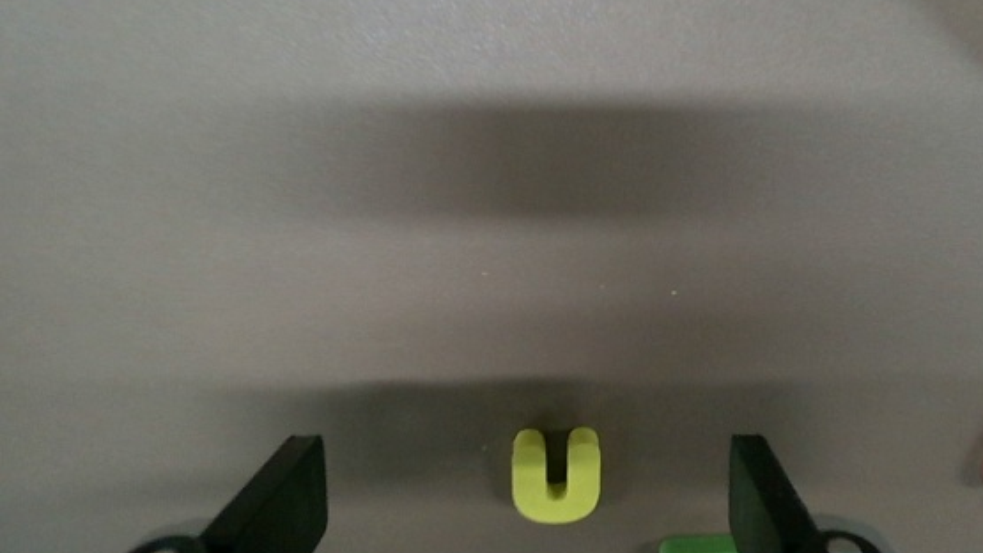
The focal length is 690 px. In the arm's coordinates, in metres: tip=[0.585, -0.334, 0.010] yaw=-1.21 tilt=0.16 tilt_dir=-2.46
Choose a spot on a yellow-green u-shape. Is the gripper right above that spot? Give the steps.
Yellow-green u-shape: pixel (544, 502)
Spot straight below the gripper: (530, 405)
Error right in the picture ≈ 0.003 m
Error up in the picture ≈ -0.024 m
Picture right, in the arm's axes = (cos(yaw), sin(yaw)) = (cos(-1.21), sin(-1.21)) = (0.353, -0.936)
Picture up, in the arm's axes = (-sin(yaw), cos(yaw)) = (0.936, 0.353)
Move = error right × picture right + error up × picture up = 0.003 × (0.353, -0.936) + (-0.024) × (0.936, 0.353) = (-0.021, -0.011) m
Target = tip + move = (0.585, -0.334) + (-0.021, -0.011) = (0.564, -0.345) m
Distance to move = √((-0.021)² + (-0.011)²) = 0.024 m
Lined up (within 0.02 m)? 0.024 ≥ 0.02, so no
